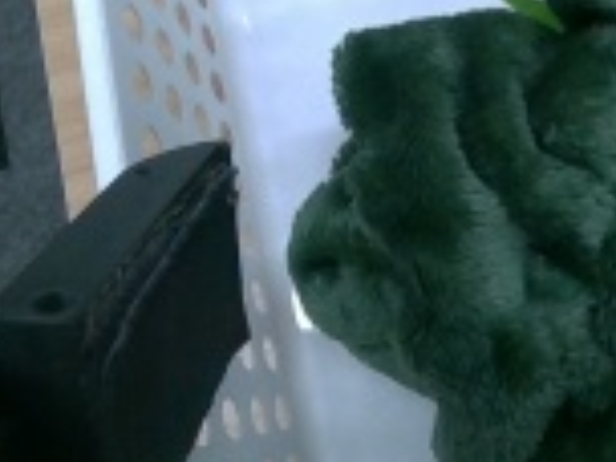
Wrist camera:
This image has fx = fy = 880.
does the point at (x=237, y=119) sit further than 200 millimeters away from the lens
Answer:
yes
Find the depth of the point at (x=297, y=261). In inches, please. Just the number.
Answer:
7.8
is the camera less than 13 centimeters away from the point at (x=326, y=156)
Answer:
no
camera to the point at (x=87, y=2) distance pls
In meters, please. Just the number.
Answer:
0.180
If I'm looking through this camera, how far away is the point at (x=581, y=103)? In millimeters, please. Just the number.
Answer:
146
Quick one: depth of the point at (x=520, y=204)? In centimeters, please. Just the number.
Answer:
14.3
